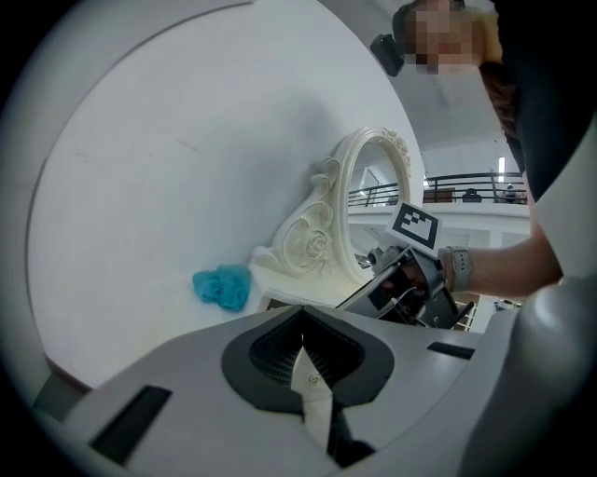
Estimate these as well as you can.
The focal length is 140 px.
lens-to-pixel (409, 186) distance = 59.6 cm
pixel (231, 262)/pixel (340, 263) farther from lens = pixel (340, 263)
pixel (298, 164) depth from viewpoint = 35.3 cm
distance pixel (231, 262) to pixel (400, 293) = 30.1 cm
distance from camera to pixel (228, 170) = 26.8 cm
